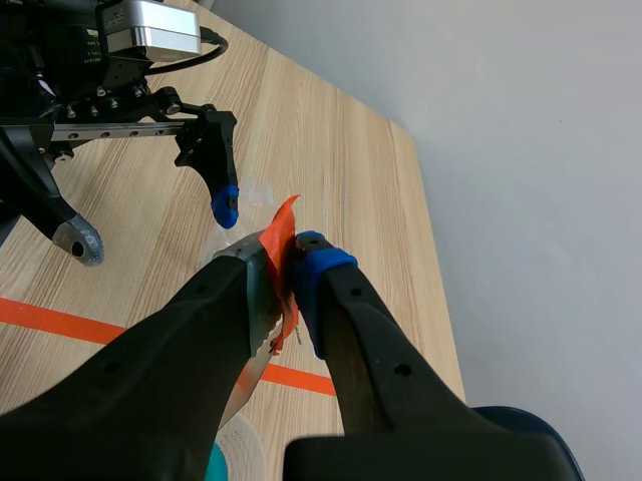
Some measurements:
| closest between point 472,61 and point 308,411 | point 308,411 |
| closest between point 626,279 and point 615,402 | point 626,279 |
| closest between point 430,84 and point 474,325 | point 430,84 |
